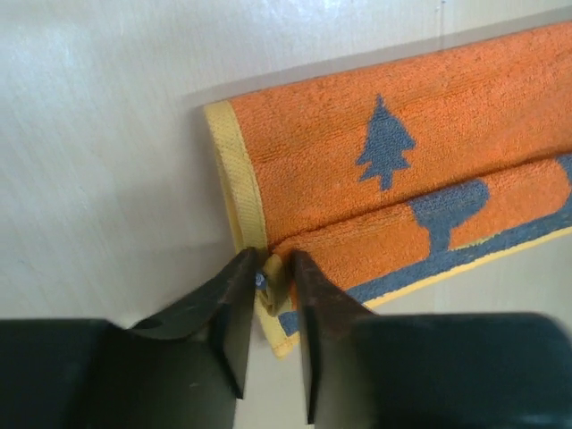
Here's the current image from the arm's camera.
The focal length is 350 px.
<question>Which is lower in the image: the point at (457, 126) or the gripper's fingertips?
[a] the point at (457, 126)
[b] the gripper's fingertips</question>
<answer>[b]</answer>
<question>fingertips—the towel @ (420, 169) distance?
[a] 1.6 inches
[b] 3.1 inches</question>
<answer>[b]</answer>
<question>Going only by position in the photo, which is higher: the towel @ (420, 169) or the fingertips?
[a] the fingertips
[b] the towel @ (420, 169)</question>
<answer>[b]</answer>
